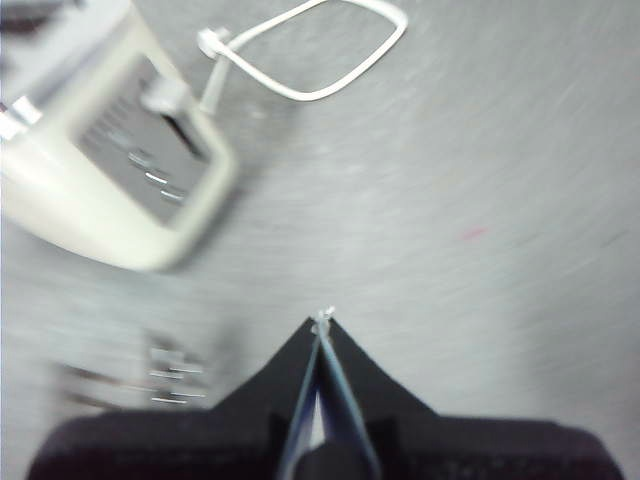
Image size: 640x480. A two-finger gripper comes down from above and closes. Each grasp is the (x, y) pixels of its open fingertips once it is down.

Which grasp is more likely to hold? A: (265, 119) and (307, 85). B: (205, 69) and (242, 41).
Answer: B

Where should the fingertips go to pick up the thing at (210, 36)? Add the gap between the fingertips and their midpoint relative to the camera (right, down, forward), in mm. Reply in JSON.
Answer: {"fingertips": [[241, 79], [260, 65]], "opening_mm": 28, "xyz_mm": [-91, -195, 531]}

